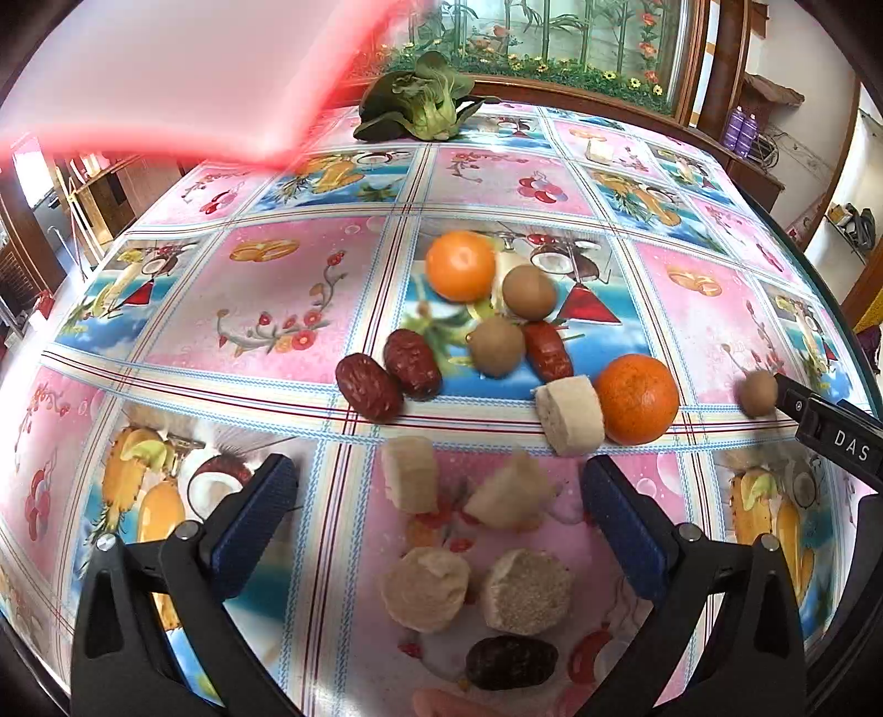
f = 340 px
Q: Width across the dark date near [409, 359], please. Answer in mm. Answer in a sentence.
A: The estimated width of the dark date near [409, 359] is 17 millimetres.
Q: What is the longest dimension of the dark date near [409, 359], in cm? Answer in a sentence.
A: The estimate for the length of the dark date near [409, 359] is 3.0 centimetres.
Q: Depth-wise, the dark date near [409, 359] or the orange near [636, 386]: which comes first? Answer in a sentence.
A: Between the orange near [636, 386] and the dark date near [409, 359], the nearer to the camera turns out to be the orange.
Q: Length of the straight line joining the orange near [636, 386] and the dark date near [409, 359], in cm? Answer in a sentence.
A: The Euclidean distance from the orange near [636, 386] to the dark date near [409, 359] measures 8.1 centimetres.
